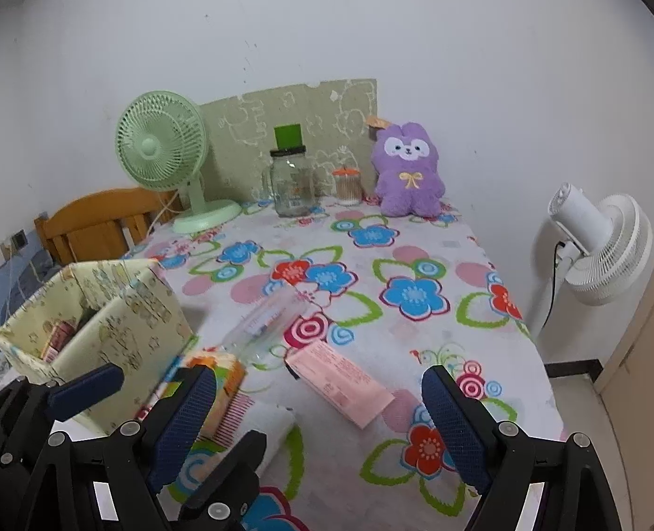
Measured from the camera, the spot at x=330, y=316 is 29.9 centimetres away.
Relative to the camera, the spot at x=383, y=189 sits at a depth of 53.6 centimetres.
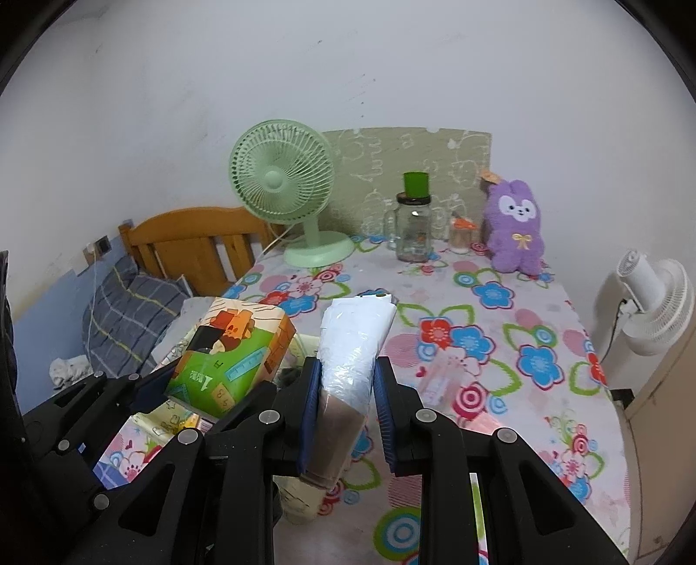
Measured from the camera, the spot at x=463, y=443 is 6.3 centimetres away.
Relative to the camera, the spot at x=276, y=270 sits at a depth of 58.8 centimetres.
